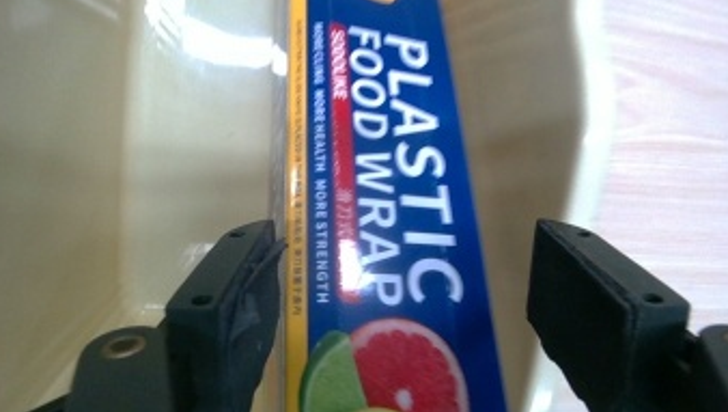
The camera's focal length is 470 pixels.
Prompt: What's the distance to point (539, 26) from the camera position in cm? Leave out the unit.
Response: 13.6

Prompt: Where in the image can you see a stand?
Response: can't see any stand

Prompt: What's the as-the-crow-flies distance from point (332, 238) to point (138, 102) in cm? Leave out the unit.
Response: 17.8

